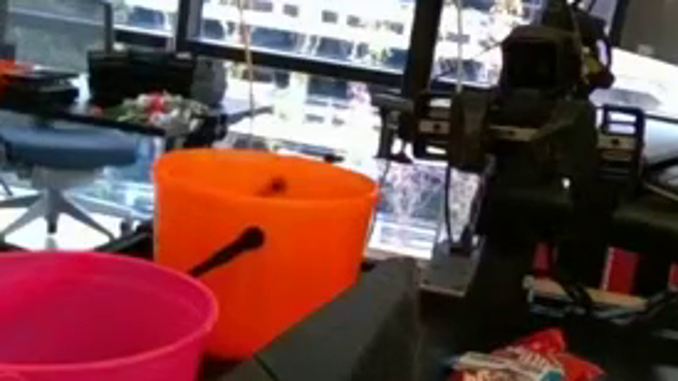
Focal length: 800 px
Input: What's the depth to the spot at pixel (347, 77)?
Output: 136.8 in
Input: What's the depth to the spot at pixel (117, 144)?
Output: 125.6 in
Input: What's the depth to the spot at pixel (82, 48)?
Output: 136.2 in
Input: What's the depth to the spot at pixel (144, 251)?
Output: 30.6 in
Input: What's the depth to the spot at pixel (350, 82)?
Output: 136.9 in
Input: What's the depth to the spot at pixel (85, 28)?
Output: 137.1 in
